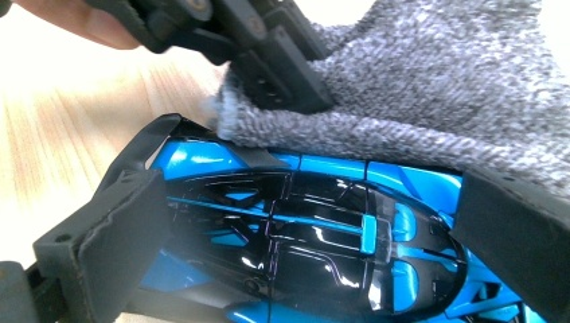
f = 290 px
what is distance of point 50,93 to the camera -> About 17.3 centimeters.
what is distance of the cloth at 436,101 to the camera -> About 10.9 centimeters.
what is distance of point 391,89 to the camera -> About 11.3 centimeters.
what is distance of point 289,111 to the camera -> About 11.5 centimeters.
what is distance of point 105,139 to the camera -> About 15.3 centimeters.
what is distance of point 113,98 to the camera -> About 16.7 centimeters.
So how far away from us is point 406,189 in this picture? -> About 10.3 centimeters.
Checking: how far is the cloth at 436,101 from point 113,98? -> About 16.6 centimeters.
